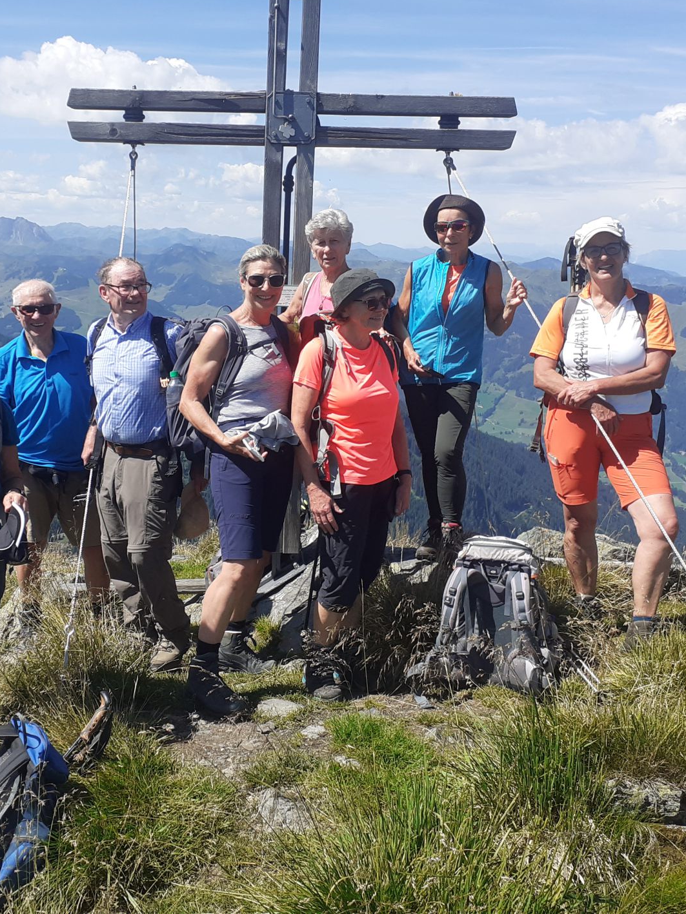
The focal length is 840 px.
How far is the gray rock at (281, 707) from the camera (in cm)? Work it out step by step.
Edges: (255, 707), (302, 707)
True size ~ 30.2 cm
Size in pixels = 302 - 255 = 47 px
Distance = focal length * true size / size in pixels = 840 * 30.2 / 47 = 539.7 cm
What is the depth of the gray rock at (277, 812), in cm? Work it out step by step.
Edges: (249, 797), (313, 826)
True size ~ 34.0 cm
Size in pixels = sqrt((313 - 249)**2 + (826 - 797)**2) = 70 px
Distance = focal length * true size / size in pixels = 840 * 34.0 / 70 = 408.0 cm
